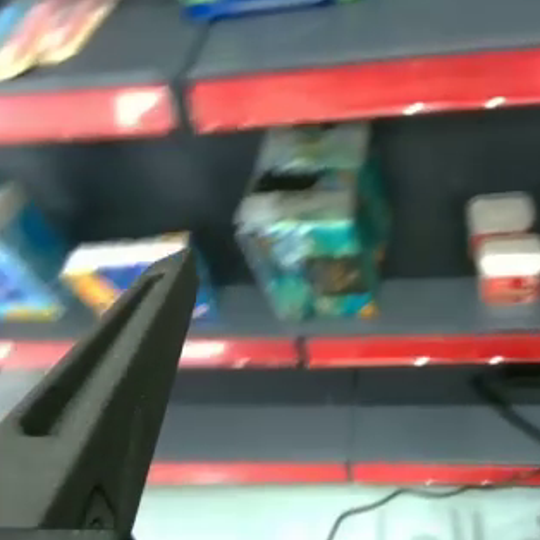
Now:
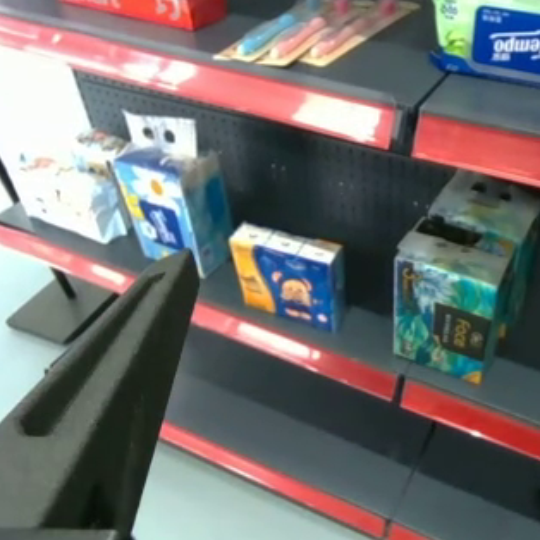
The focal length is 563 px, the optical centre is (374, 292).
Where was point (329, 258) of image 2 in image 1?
[179, 250]
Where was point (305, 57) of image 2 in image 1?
[42, 56]
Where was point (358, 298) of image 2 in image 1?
[226, 278]
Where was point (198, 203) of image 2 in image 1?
[18, 243]
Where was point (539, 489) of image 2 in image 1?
[472, 377]
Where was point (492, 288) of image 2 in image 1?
[347, 223]
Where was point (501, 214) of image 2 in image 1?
[330, 144]
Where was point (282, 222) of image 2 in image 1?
[122, 227]
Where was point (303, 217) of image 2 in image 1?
[140, 214]
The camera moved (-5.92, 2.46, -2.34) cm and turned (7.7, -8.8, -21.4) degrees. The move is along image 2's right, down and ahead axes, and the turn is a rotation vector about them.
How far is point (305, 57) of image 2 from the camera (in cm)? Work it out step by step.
In image 1: (42, 56)
Lens distortion: small
Corrected for the turn = (42, 56) rotated by (-7.7, 8.8, 21.4) degrees = (243, 74)
Parallax in x = 243 - 305 = -62 px
Pixels from centre = 243 - 374 = -131 px
Depth = (focal length × move right - pixels from centre × move ahead) / parallax = (563 × (-5.92) - (-131) × (-2.34)) / (-62) = (-3332.96 - 306.54) / (-62) = -3639.5 / (-62) = 58.7 cm
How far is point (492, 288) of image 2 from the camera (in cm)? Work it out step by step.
In image 1: (347, 223)
Lens distortion: small
Corrected for the turn = (347, 223) rotated by (-7.7, 8.8, 21.4) degrees = (445, 308)
Parallax in x = 445 - 492 = -47 px
Pixels from centre = 445 - 374 = 71 px
Depth = (focal length × move right - pixels from centre × move ahead) / parallax = (563 × (-5.92) - 71 × (-2.34)) / (-47) = (-3332.96 - (-166.14)) / (-47) = -3166.82 / (-47) = 67.4 cm
